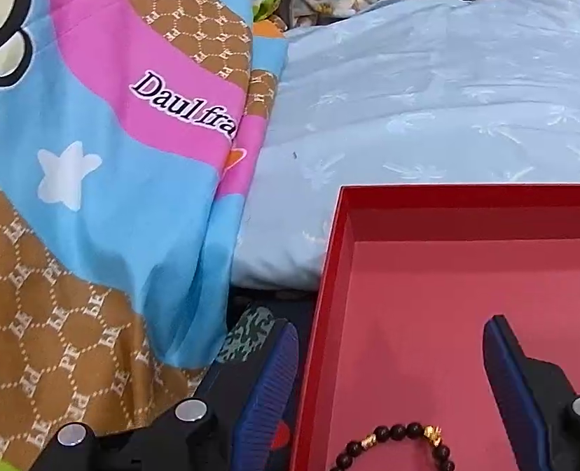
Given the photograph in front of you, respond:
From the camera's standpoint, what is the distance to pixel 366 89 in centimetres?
48.9

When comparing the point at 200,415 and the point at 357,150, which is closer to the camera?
the point at 200,415

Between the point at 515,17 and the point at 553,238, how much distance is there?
0.684m

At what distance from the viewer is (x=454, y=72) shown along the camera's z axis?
505mm

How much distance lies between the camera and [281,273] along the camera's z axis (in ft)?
0.951

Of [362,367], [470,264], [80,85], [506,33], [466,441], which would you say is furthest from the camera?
[506,33]

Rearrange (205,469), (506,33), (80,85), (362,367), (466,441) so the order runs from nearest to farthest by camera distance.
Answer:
(205,469)
(466,441)
(362,367)
(80,85)
(506,33)

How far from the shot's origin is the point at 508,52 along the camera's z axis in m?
0.563

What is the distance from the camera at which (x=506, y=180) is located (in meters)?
0.309

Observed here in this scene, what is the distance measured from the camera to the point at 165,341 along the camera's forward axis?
10.66 inches

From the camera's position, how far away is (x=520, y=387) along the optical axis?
0.258 feet

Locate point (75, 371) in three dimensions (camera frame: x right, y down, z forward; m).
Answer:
(-0.135, 0.081, 0.231)

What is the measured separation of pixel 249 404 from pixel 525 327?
18.6 cm

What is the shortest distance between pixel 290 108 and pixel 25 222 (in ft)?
1.037

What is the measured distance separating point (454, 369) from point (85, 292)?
0.790 feet

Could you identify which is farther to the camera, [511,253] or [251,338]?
[251,338]

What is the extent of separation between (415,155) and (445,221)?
0.123m

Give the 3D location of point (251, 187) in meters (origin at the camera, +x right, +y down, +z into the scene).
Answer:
(-0.033, -0.039, 0.358)

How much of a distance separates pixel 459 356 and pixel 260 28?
1.965 ft

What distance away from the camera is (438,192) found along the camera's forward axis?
0.235 metres

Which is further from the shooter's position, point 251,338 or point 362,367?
point 251,338

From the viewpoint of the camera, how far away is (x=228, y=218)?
32.1cm

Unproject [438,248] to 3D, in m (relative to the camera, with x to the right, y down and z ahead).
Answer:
(0.092, 0.009, 0.259)
